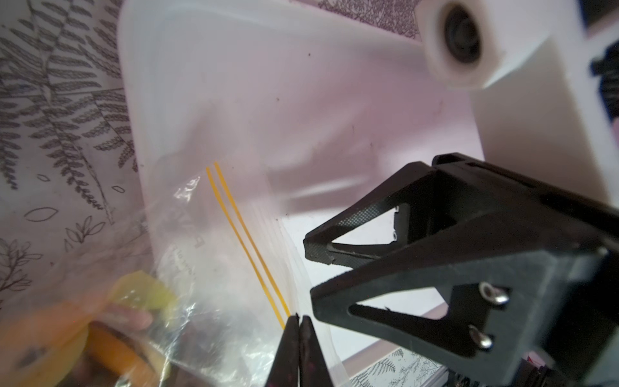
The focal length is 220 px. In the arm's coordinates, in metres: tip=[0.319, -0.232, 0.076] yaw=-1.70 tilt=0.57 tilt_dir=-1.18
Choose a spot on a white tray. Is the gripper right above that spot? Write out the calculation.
White tray: pixel (327, 87)
Spot straight below the gripper: (259, 265)
Gap right in the image ~ 0.051 m
Gap up in the image ~ 0.109 m
Image right, in the arm's axes = (cos(yaw), sin(yaw)) = (cos(-1.70), sin(-1.70)) = (-0.129, -0.992)
Image up, in the arm's axes = (-sin(yaw), cos(yaw)) = (0.992, -0.129)
Move = gap right * image right + gap up * image up = 0.051 * (-0.129, -0.992) + 0.109 * (0.992, -0.129) = (0.102, -0.065) m
Target = tip + move = (0.319, -0.232) + (0.102, -0.065) = (0.421, -0.297) m
Distance to move = sqrt(0.102**2 + (-0.065)**2) = 0.121 m
Lined up (within 0.02 m)? 0.121 >= 0.02, so no
